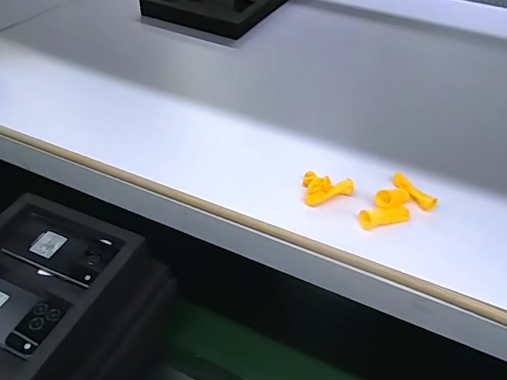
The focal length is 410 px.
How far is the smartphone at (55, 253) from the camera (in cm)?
58.6
